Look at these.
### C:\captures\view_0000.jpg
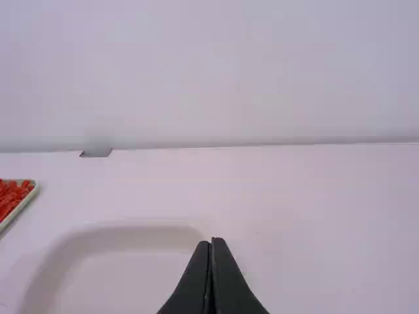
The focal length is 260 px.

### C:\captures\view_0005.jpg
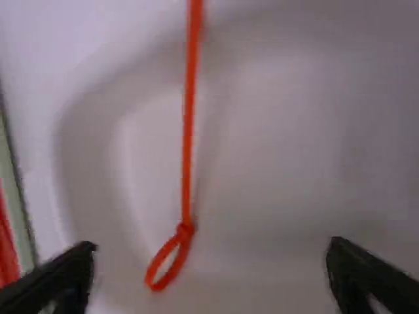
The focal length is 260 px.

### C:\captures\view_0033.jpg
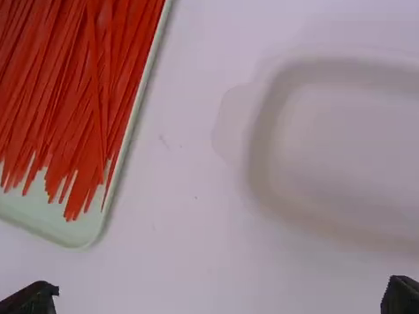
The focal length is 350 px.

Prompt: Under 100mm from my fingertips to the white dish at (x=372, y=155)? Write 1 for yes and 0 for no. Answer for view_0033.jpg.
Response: 0

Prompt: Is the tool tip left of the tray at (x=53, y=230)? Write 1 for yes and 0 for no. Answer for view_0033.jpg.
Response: 0

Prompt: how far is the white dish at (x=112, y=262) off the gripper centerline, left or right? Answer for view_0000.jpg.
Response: 123mm to the left.

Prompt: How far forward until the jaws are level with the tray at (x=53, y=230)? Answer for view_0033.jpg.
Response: 218mm.

